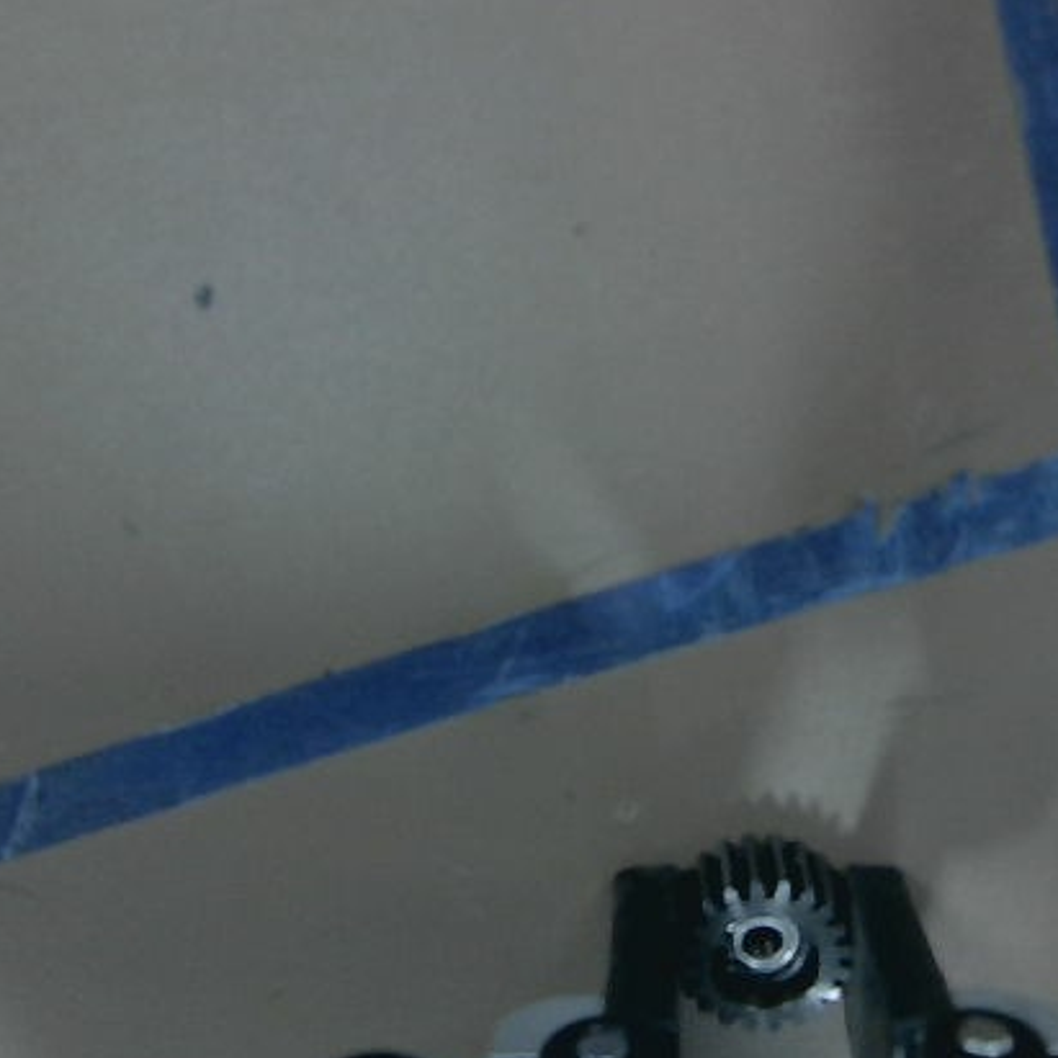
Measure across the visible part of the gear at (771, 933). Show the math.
Physical size: about 2.3 cm
Edge pixels: (763, 1023), (781, 841)
Apparent size = sqrt((781 - 763)^2 + (1023 - 841)^2) = 183 px
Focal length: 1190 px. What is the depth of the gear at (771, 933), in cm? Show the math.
Distance = focal length * physical size / apparent size = 1190 * 2.3 / 183 = 15.0 cm
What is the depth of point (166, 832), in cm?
14.8
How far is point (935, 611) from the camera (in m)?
0.14
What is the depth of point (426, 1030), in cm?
15.8
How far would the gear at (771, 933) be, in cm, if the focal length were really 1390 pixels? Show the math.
Distance = focal length * physical size / apparent size = 1390 * 2.3 / 183 = 17.5 cm
